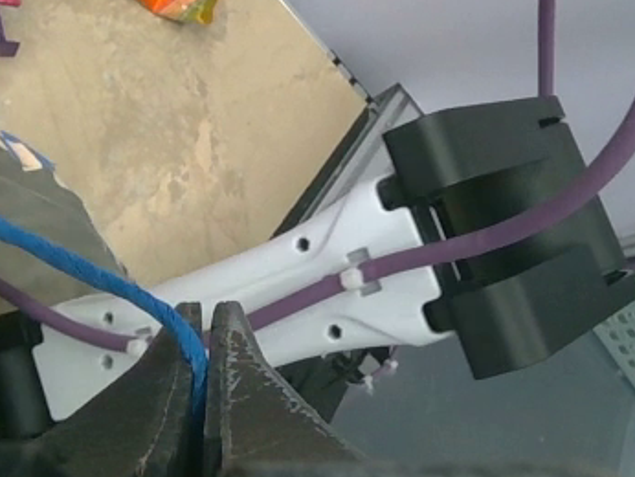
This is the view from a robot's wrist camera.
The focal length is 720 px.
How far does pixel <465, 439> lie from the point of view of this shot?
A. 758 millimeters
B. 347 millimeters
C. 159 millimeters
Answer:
A
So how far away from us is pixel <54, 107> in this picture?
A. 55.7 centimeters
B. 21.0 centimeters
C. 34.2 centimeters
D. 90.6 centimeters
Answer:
A
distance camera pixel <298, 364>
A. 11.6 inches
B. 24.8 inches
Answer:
B
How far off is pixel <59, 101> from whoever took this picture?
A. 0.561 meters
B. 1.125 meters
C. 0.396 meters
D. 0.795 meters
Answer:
A
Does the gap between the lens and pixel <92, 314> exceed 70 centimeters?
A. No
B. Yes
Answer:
A
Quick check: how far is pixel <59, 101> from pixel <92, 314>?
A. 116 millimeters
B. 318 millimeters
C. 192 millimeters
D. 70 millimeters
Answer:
B
